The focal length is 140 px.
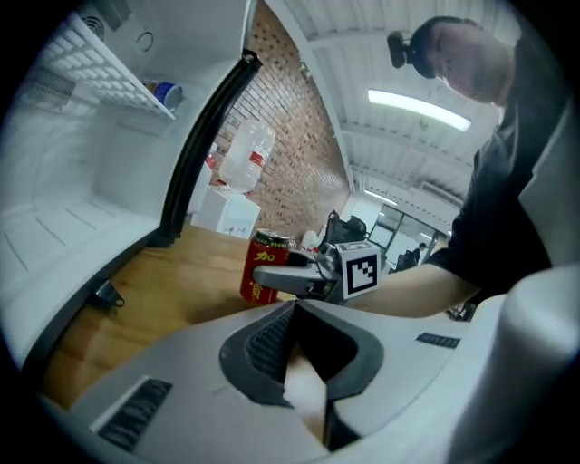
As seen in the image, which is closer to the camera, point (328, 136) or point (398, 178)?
point (328, 136)

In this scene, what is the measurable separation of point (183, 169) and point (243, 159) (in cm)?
56.7

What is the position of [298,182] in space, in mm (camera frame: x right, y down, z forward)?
(92, -698, 1981)

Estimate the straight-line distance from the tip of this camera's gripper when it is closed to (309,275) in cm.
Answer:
6.7

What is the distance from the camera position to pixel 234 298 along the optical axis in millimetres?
232

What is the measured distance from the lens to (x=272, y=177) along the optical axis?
1.511 m

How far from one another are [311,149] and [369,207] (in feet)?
11.066

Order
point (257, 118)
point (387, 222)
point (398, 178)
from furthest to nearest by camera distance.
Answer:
point (387, 222) > point (398, 178) > point (257, 118)

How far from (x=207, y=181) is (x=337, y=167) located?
3108mm

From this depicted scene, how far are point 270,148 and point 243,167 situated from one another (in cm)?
24.6

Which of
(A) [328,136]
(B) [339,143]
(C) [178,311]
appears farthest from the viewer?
(B) [339,143]

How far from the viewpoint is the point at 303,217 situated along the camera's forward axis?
8.552ft

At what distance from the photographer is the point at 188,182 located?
0.801 ft

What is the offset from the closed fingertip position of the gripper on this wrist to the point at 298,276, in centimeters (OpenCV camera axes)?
(0.0, 0.9, 6.1)

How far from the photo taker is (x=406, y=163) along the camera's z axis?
231.0 cm

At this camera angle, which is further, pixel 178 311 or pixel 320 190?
pixel 320 190

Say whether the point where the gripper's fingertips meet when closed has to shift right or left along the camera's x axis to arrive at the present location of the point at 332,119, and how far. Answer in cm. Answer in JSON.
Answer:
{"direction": "right", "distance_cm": 64.2}

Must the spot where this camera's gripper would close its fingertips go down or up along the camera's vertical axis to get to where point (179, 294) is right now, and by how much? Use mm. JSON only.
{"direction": "down", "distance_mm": 54}

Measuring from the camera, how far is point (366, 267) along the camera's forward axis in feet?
0.545

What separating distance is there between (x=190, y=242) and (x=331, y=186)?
317.1cm

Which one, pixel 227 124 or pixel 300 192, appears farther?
pixel 300 192

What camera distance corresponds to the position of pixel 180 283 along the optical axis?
19.4cm

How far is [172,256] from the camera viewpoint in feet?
0.794

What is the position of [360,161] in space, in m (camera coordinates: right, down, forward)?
(1.831, -1.825, 3.255)

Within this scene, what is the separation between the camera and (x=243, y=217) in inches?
31.88

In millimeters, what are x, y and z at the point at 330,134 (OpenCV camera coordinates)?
(650, -1628, 2029)

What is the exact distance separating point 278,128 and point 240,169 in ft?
2.865
